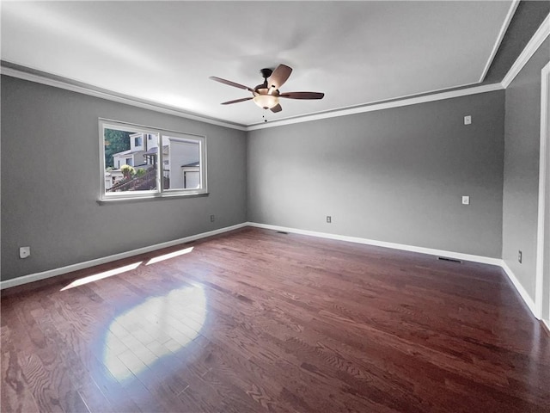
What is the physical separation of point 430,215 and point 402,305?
2044 mm

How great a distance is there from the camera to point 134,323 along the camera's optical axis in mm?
2002

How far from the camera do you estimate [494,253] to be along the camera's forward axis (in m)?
3.26

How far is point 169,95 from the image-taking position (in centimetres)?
347

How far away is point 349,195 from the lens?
176 inches

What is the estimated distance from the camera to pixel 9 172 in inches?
104

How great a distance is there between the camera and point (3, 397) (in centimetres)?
131

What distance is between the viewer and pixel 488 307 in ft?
7.22

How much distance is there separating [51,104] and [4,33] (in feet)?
3.52

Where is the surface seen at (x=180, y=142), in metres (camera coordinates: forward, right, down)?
(4.70, -1.89, -1.28)

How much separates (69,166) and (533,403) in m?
4.73

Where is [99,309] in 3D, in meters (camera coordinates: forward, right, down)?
(2.22, -1.67, 0.97)

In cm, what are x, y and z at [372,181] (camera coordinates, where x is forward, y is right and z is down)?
(420, 175, -44)

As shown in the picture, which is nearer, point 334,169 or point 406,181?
point 406,181

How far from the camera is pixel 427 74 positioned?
2.87 m

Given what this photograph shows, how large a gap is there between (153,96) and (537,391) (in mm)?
4818

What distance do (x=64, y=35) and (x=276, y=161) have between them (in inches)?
152

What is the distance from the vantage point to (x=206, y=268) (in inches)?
127

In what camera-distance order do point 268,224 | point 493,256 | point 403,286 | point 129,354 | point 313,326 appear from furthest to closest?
point 268,224, point 493,256, point 403,286, point 313,326, point 129,354

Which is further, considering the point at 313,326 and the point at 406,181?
the point at 406,181

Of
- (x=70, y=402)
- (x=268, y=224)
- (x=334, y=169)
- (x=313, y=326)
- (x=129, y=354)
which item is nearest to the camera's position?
(x=70, y=402)

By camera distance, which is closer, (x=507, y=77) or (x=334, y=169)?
(x=507, y=77)

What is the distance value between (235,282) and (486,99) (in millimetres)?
4150
